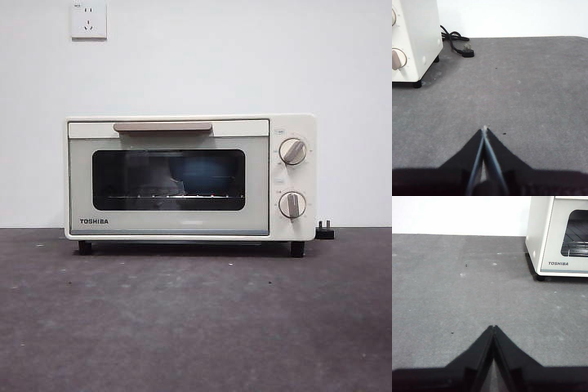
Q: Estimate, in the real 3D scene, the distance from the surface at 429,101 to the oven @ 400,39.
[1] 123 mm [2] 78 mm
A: 1
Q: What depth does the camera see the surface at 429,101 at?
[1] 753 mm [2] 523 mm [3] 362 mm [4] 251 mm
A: 3
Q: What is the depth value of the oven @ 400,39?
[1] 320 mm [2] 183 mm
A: 1
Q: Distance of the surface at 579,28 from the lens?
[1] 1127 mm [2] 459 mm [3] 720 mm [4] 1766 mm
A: 3
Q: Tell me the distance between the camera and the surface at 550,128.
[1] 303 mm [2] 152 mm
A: 1
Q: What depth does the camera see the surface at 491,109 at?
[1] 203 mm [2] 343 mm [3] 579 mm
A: 2
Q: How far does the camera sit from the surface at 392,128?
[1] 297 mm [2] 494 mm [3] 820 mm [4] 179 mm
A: 1
